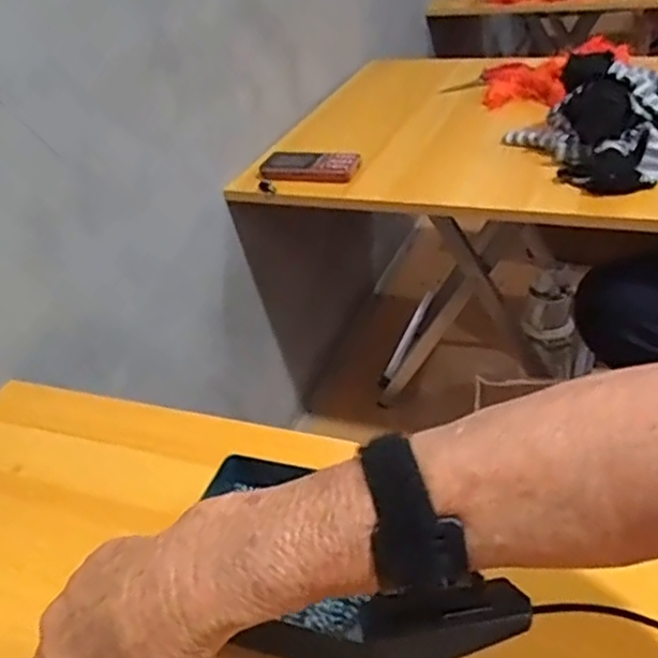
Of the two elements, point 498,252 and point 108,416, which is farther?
point 498,252

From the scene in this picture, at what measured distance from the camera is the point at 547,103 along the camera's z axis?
1062 millimetres

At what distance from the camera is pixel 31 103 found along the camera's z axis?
1.997 feet

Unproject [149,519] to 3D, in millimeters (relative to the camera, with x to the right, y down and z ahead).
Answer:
(-120, 127, 469)

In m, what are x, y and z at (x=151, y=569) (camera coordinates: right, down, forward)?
(-0.072, 0.098, 0.285)

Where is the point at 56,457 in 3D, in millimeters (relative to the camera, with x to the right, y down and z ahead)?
(-208, 98, 536)

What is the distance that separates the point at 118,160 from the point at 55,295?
173mm

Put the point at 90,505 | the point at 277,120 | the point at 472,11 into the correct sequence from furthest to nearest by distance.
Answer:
the point at 472,11
the point at 277,120
the point at 90,505

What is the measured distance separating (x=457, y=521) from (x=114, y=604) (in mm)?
143

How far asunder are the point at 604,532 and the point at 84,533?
347 millimetres

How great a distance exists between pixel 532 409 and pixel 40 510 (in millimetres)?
373

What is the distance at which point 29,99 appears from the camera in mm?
605

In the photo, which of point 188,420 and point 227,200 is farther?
point 227,200

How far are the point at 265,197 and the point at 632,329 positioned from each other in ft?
1.56

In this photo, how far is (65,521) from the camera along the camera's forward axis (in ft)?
1.59

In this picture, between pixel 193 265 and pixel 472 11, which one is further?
pixel 472 11

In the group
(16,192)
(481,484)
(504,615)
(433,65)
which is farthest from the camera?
(433,65)

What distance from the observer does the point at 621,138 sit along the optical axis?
84.2cm

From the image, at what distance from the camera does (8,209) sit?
1.982ft

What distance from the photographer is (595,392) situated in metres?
0.26

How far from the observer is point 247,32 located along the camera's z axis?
93.1cm

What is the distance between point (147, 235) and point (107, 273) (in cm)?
8.3

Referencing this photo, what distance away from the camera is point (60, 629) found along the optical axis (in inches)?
11.91
